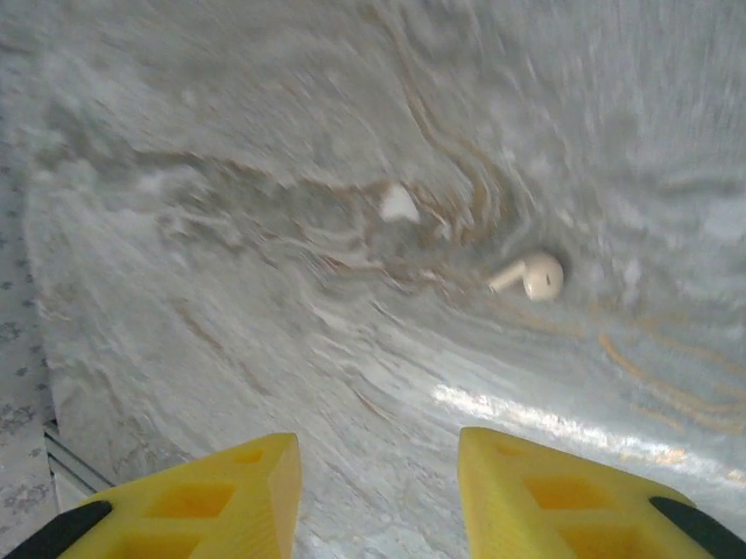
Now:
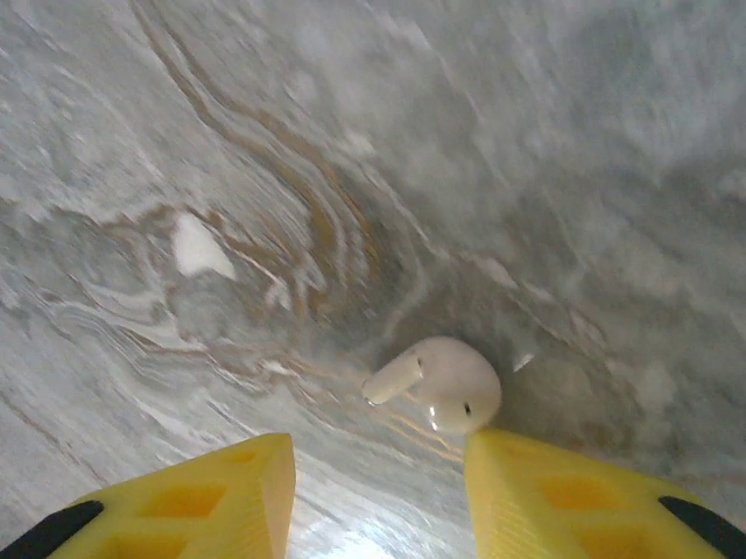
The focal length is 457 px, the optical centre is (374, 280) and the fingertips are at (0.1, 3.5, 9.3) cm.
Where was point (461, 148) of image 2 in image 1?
[556, 160]
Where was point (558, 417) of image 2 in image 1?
[587, 291]
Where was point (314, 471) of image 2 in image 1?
[435, 344]
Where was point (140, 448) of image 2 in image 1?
[299, 345]
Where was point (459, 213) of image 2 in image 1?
[551, 189]
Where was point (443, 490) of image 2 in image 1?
[517, 346]
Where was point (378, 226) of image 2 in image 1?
[510, 194]
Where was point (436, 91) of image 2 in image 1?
[549, 135]
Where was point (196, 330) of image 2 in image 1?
[380, 254]
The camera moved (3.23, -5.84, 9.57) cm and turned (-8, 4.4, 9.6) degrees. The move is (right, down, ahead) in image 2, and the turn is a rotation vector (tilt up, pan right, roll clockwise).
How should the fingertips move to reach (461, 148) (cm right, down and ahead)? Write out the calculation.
In image 1: (556, 160)
Lens distortion: small
Without the rotation = (556, 160) rotated by (8, -4.4, -9.6) degrees = (497, 66)
Shift in y = 66 - 148 = -82 px
Pixels from centre = 66 - 280 = -214 px
Depth = (focal length · move down - pixels from centre · move ahead) / shift = (457 · (-5.84) - (-214) · 9.57) / (-82) = (-2668.88 - (-2047.98)) / (-82) = -620.9 / (-82) = 7.6 cm
Right of the camera = (x - centre x) · depth / focal length = (461 - 374) · 7.6 / 457 = 1.4 cm
Down from the camera = (y - centre y) · depth / focal length = (148 - 280) · 7.6 / 457 = -2.2 cm
Offset = (right, down, depth) - fingertips = (1.4, -2.2, 7.6) - (0.1, 3.5, 9.3) = (1.3, -5.7, -1.7) cm
Between the fingers? no
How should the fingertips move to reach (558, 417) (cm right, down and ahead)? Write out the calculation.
In image 1: (587, 291)
Lens distortion: small
Without the rotation = (587, 291) rotated by (8, -4.4, -9.6) degrees = (542, 196)
Shift in y = 196 - 417 = -221 px
Pixels from centre = 196 - 280 = -84 px
Depth = (focal length · move down - pixels from centre · move ahead) / shift = (457 · (-5.84) - (-84) · 9.57) / (-221) = (-2668.88 - (-803.88)) / (-221) = -1865 / (-221) = 8.4 cm
Right of the camera = (x - centre x) · depth / focal length = (558 - 374) · 8.4 / 457 = 3.4 cm
Down from the camera = (y - centre y) · depth / focal length = (417 - 280) · 8.4 / 457 = 2.5 cm
Offset = (right, down, depth) - fingertips = (3.4, 2.5, 8.4) - (0.1, 3.5, 9.3) = (3.3, -1.0, -0.9) cm
Between the fingers? maybe
